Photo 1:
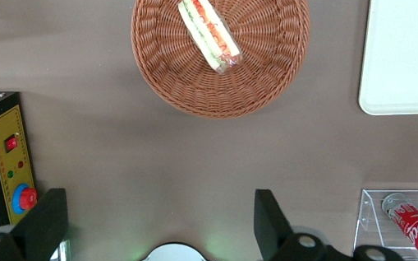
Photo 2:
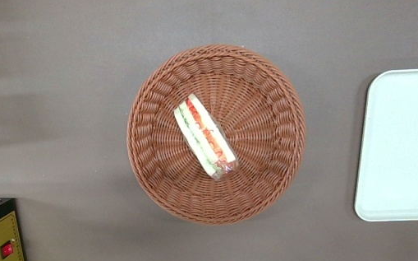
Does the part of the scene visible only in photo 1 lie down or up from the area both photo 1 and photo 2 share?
down
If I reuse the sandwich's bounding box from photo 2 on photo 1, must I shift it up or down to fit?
up
